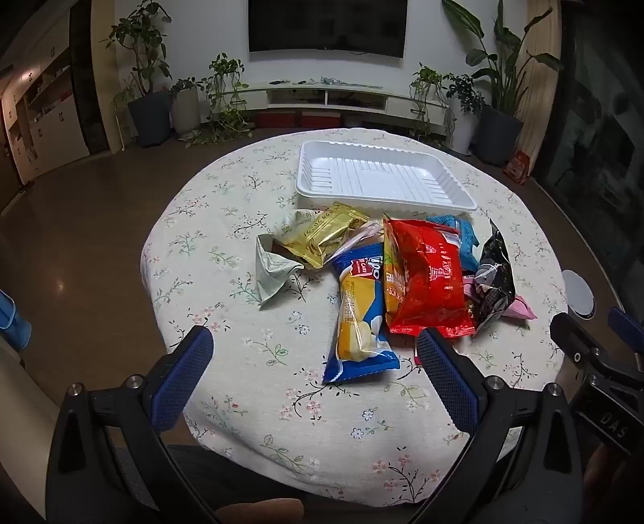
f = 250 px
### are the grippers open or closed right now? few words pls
open, jaws apart

### Give me the range from the camera to the empty white tray seen at column 382, row 177. I need it in cm. Roughly is fine.
44

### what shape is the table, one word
round

### What is the distance between the camera and the light blue packet seen at column 462, row 238 in cm? Roughly is fine.
25

### What distance separates the floral cloth seen at column 250, row 403 from the camera in cm? Roughly is fine.
17

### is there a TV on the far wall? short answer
yes, there is

### Tell me the distance from the viewpoint to the pink packet seen at column 521, row 310. I need it in cm. Roughly is fine.
20

